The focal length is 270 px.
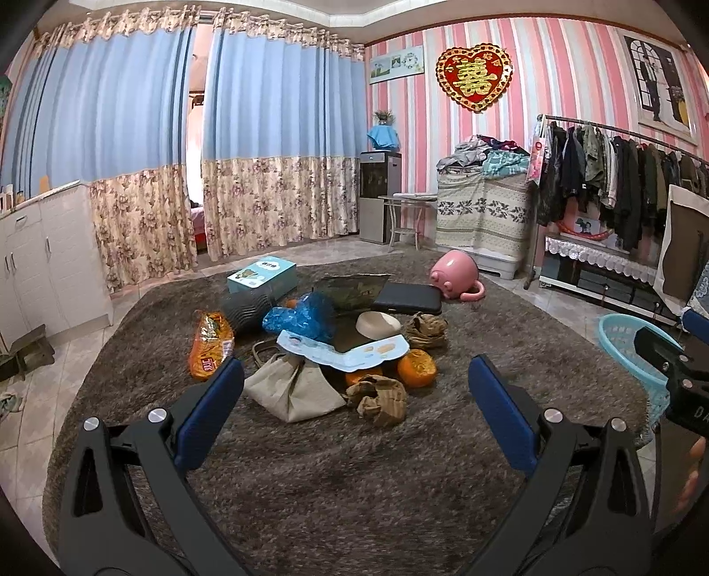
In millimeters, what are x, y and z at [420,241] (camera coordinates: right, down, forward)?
(696, -425, 2805)

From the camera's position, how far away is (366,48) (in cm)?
260.6

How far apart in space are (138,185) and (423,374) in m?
2.379

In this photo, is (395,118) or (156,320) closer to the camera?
(156,320)

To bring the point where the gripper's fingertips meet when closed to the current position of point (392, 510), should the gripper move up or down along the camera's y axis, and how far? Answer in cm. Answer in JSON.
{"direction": "down", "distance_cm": 12.5}

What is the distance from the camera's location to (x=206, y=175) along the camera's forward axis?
78.22 inches

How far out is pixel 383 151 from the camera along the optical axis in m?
2.686

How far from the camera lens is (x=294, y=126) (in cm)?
241.2

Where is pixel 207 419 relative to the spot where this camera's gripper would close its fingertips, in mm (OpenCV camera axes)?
(-48, 10, -58)

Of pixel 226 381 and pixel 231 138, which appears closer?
pixel 226 381

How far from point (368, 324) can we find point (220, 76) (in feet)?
8.610

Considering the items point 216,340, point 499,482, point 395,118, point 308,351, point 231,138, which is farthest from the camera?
point 395,118

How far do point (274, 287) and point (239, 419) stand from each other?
0.837 feet

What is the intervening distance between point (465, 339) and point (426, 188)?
2.718 metres

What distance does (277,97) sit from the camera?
2.173m

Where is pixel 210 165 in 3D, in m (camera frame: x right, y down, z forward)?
(-1.245, -1.009, 1.982)

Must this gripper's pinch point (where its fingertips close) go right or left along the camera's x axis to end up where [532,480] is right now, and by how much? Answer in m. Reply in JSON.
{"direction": "right", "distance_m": 0.041}

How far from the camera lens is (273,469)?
6.79 inches

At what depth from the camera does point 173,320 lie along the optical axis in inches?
14.71

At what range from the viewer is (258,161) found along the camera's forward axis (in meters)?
2.297

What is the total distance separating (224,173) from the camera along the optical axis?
2103 millimetres

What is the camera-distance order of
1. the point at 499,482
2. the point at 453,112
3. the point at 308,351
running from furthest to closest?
the point at 453,112
the point at 308,351
the point at 499,482

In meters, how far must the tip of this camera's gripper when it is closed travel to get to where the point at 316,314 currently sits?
0.198

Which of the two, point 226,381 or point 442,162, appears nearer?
point 226,381

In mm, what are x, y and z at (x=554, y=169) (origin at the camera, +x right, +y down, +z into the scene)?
(1372, -777, 1393)

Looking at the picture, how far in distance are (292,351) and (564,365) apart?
1.113 ft

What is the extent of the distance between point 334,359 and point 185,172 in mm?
2269
